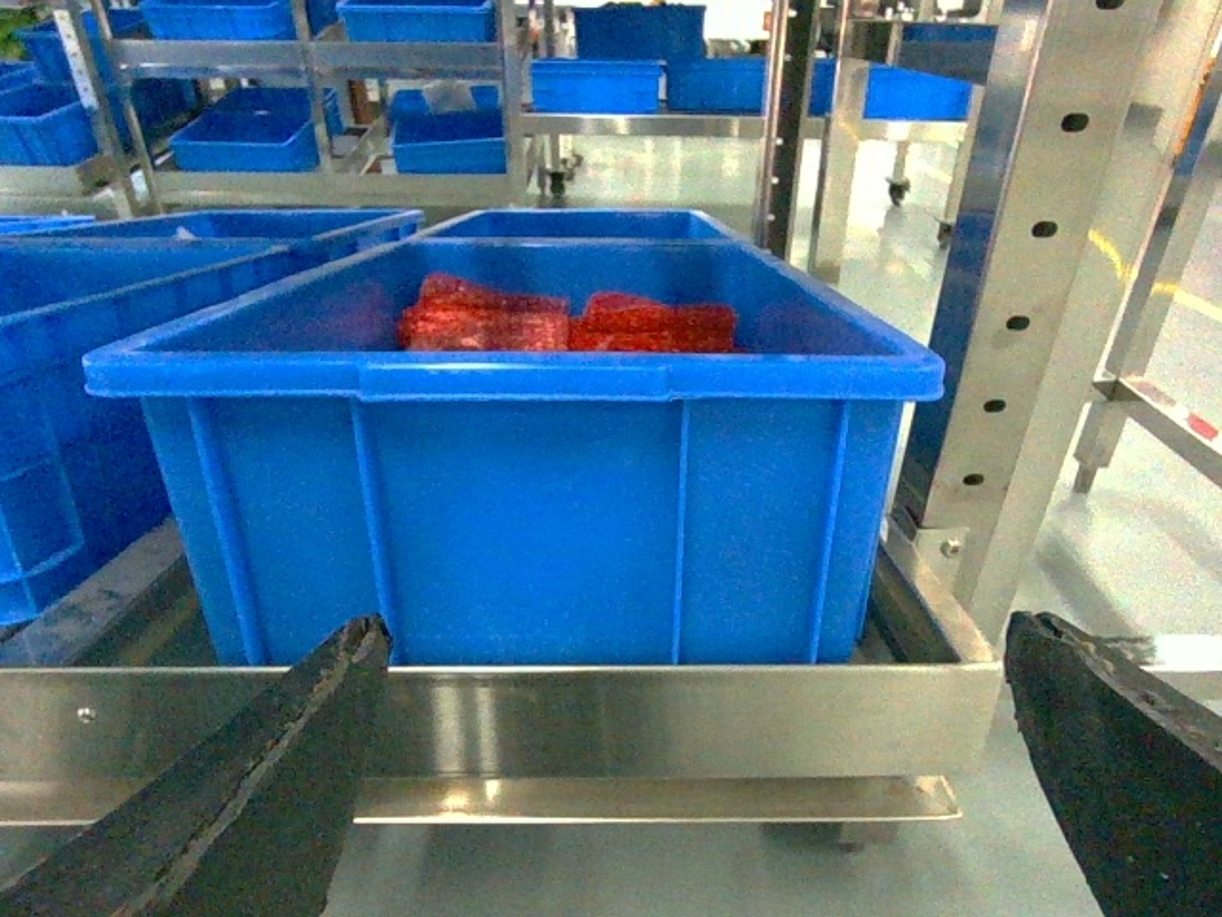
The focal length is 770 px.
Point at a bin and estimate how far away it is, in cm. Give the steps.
Location: (514, 497)
Opposite edges: (154, 440), (896, 436)
Span in the image = sqrt((896 - 154)^2 + (440 - 436)^2) = 742 px
Physical span ≈ 31.2 cm
Depth = focal length * physical span / span in the image = 770 * 31.2 / 742 = 32.4 cm
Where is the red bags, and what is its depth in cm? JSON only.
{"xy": [562, 316], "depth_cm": 67.0}
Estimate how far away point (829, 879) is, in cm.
63.9
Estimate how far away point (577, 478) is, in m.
0.325
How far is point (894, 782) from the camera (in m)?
0.392
